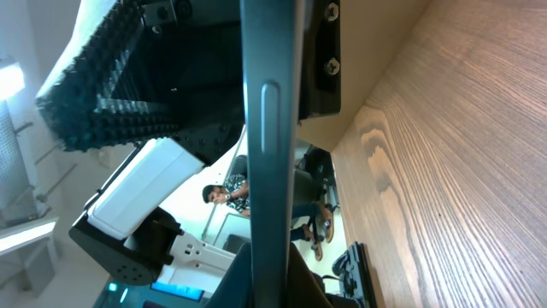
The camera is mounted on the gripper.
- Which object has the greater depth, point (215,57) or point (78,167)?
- point (78,167)
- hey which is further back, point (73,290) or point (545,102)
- point (73,290)
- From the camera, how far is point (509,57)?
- about 0.39 m
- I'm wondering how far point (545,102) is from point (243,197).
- about 2.56 m
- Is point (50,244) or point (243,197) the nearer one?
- point (243,197)
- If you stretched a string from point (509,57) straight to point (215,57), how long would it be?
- about 0.45 m
